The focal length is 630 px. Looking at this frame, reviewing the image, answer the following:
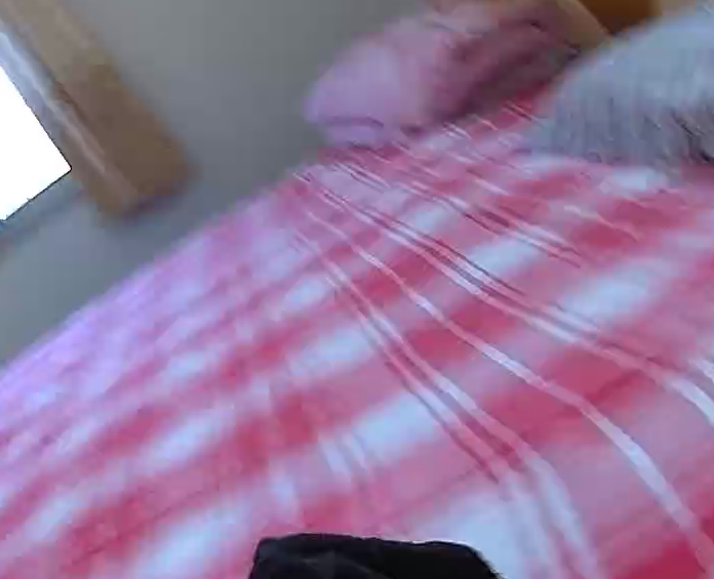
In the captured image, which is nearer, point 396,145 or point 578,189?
point 578,189

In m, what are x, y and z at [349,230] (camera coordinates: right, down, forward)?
(-0.009, -0.081, 0.861)

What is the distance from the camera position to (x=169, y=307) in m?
1.031

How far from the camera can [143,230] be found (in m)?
2.330

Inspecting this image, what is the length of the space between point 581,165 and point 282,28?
6.106 ft

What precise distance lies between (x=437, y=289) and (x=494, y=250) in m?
0.069

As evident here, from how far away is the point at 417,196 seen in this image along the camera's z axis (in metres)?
0.833

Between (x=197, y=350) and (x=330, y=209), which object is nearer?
(x=197, y=350)

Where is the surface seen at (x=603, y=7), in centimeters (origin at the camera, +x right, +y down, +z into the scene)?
(46.0, -54.4, 102.5)

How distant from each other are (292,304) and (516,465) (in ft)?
1.512

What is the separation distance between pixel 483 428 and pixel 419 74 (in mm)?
891

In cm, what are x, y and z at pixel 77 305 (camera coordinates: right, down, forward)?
(-110.6, 2.9, 235.8)

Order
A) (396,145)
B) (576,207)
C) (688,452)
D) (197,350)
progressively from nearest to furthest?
(688,452), (576,207), (197,350), (396,145)

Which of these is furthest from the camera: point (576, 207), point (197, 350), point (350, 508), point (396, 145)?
point (396, 145)

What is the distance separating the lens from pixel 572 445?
0.918ft

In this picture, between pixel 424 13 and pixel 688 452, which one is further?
pixel 424 13

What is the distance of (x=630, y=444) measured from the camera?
10.12 inches

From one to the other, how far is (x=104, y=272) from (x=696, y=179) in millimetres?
2236

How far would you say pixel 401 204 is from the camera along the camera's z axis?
0.840 metres

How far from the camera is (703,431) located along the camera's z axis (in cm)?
23.5

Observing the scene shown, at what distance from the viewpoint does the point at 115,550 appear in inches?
17.52

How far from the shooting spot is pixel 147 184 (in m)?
2.183

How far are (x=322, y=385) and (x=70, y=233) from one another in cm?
209.1
